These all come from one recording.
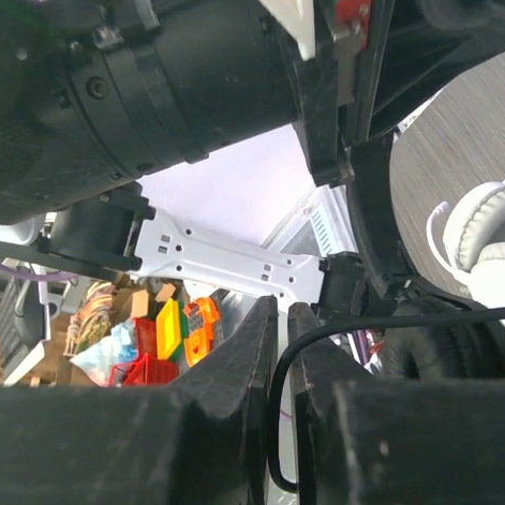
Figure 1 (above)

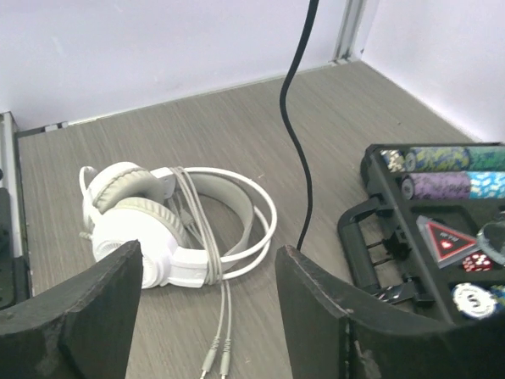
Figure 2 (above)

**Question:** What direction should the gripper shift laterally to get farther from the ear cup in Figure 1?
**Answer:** left

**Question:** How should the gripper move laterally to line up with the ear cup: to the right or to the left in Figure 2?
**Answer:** left

